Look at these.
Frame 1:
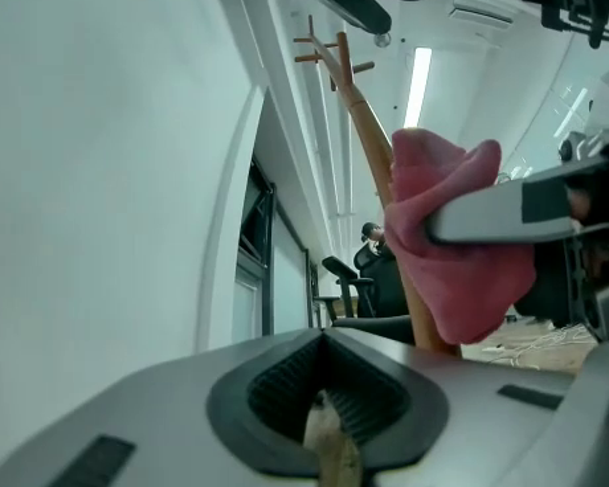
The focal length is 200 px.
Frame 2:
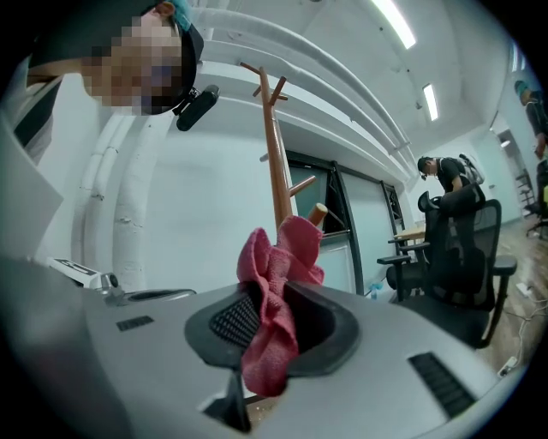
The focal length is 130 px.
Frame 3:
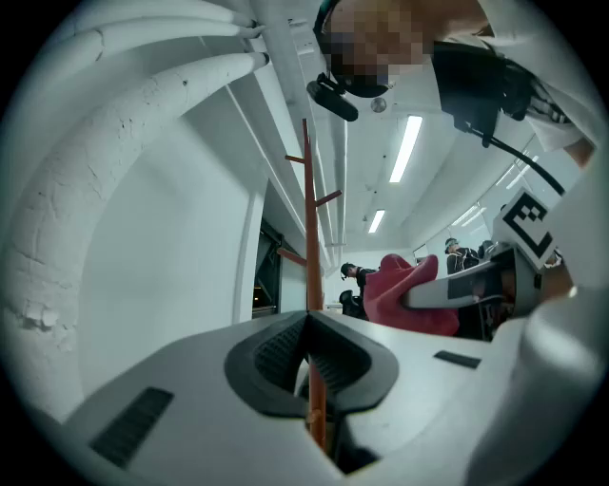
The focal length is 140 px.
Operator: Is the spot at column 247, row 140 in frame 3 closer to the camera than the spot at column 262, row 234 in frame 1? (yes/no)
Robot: Yes
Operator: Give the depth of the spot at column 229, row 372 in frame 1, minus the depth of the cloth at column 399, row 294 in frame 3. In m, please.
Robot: -0.066 m
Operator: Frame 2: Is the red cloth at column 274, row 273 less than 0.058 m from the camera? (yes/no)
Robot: No
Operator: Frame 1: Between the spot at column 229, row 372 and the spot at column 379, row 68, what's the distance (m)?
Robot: Roughly 2.202 m
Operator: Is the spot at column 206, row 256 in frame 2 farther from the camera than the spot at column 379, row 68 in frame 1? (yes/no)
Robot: No
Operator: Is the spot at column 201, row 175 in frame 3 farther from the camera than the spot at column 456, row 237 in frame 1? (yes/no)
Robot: Yes
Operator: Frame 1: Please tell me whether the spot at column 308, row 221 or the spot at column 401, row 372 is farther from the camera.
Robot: The spot at column 308, row 221
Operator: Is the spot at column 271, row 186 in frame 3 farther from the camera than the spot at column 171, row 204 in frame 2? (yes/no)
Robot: Yes
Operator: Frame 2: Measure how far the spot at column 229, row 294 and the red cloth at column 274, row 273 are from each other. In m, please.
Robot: Roughly 0.042 m
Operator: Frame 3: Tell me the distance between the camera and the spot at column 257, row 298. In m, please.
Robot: Roughly 1.255 m
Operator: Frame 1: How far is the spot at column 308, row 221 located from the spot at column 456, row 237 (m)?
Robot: Roughly 2.077 m
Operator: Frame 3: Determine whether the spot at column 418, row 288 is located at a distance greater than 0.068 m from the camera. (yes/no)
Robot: Yes
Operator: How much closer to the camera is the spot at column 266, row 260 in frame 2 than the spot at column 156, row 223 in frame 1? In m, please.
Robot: 0.227 m
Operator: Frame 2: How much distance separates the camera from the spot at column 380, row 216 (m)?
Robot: Roughly 1.748 m
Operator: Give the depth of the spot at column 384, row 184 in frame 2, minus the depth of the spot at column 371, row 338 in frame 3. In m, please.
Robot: 1.858 m
